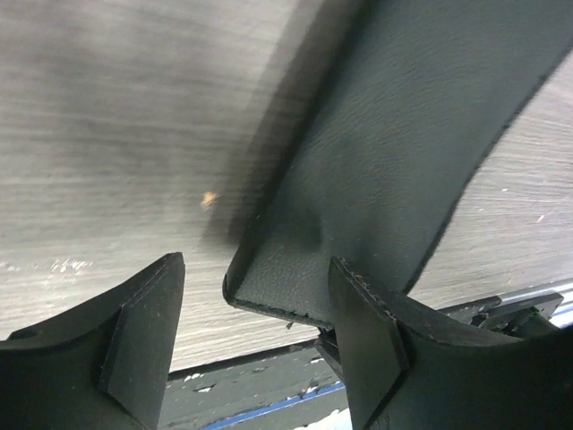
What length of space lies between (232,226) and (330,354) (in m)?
0.083

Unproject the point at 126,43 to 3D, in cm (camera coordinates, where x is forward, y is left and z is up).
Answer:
(12.2, 5.2, 5.6)

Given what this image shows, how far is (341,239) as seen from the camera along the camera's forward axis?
18.1cm

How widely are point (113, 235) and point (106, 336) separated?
90mm

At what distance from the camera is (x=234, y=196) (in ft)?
0.582

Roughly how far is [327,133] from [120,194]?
8.7 centimetres

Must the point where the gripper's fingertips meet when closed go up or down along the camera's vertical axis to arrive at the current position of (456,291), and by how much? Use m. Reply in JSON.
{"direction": "down", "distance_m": 0.052}

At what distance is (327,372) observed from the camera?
0.317 m

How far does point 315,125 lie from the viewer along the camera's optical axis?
0.161m

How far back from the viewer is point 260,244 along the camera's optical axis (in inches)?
6.50

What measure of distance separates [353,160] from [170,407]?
18.7cm

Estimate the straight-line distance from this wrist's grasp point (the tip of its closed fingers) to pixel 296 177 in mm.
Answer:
41

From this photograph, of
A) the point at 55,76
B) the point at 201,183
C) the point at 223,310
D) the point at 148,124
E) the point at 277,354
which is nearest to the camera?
the point at 55,76

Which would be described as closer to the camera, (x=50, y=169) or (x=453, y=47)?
(x=50, y=169)

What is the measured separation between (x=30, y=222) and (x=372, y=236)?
0.145 meters

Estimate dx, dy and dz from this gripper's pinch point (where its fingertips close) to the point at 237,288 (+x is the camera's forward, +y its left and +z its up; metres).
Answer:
(0.017, 0.008, -0.013)

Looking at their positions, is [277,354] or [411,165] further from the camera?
[277,354]

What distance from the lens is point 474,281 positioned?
1.234ft

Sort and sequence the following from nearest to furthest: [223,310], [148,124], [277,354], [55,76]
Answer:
[55,76]
[148,124]
[223,310]
[277,354]

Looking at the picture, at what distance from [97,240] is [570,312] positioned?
0.718 meters

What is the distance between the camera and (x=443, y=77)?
174 mm

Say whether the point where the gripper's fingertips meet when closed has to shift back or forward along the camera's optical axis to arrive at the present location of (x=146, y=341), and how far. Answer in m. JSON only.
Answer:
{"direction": "back", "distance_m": 0.050}

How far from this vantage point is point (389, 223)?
189 mm

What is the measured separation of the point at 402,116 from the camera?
0.172m

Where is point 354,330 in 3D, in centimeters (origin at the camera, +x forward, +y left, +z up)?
(10.9, -1.9, -3.2)

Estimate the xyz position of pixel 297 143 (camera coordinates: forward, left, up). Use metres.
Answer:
(0.168, -0.005, 0.031)

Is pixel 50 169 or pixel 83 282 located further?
pixel 83 282
